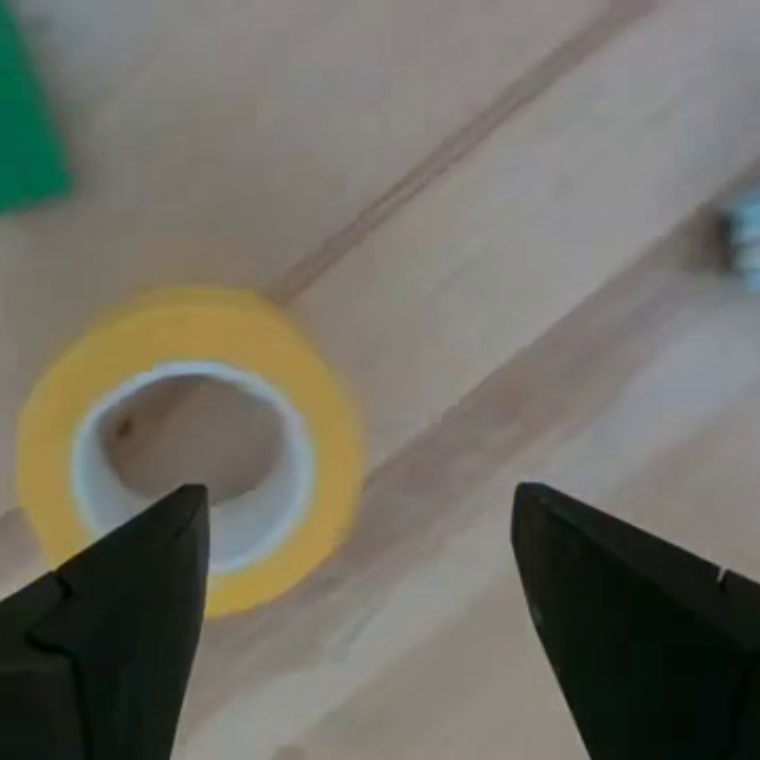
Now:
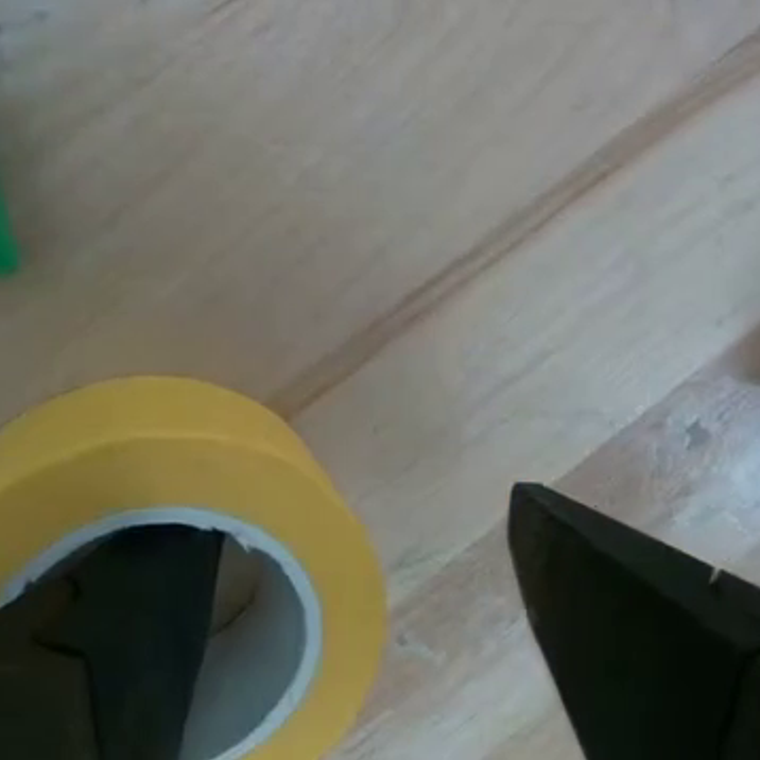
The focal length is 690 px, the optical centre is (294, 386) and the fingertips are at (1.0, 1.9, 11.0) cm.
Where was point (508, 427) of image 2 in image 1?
[466, 311]
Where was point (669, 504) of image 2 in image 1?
[620, 377]
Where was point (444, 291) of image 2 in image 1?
[403, 198]
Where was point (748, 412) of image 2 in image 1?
[682, 296]
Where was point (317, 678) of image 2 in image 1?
[309, 503]
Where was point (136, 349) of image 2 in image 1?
[164, 252]
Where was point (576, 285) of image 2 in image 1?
[514, 191]
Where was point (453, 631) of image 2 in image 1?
[427, 488]
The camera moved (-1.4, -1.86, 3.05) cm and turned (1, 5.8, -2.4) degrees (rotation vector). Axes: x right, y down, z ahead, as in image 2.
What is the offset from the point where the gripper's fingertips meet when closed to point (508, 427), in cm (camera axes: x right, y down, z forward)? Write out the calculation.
Match in image 1: (466, 311)
Lens distortion: small
Without the rotation = (466, 311) rotated by (-1, -5.8, 2.4) degrees = (396, 330)
Parallax in x = 396 − 508 = -112 px
Pixels from centre = 396 − 294 = 102 px
Depth = (focal length × move right − pixels from centre × move ahead) / parallax = (690 × (-1.4) − 102 × 3.05) / (-112) = (-966 − 311.1) / (-112) = -1277.1 / (-112) = 11.4 cm
Right of the camera = (x − centre x) × depth / focal length = (508 − 294) × 11.4 / 690 = 3.5 cm
Down from the camera = (y − centre y) × depth / focal length = (427 − 386) × 11.4 / 690 = 0.7 cm
Offset = (right, down, depth) − fingertips = (3.5, 0.7, 11.4) − (1.0, 1.9, 11.0) = (2.5, -1.2, 0.4) cm
Between the fingers? maybe
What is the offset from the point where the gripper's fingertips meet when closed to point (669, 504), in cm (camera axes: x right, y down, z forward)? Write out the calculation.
Match in image 1: (620, 377)
Lens distortion: small
Without the rotation = (620, 377) rotated by (-1, -5.8, 2.4) degrees = (538, 401)
Parallax in x = 538 − 669 = -131 px
Pixels from centre = 538 − 294 = 244 px
Depth = (focal length × move right − pixels from centre × move ahead) / parallax = (690 × (-1.4) − 244 × 3.05) / (-131) = (-966 − 744.2) / (-131) = -1710.2 / (-131) = 13.1 cm
Right of the camera = (x − centre x) × depth / focal length = (669 − 294) × 13.1 / 690 = 7.1 cm
Down from the camera = (y − centre y) × depth / focal length = (504 − 386) × 13.1 / 690 = 2.2 cm
Offset = (right, down, depth) − fingertips = (7.1, 2.2, 13.1) − (1.0, 1.9, 11.0) = (6.1, 0.3, 2.1) cm
Between the fingers? no
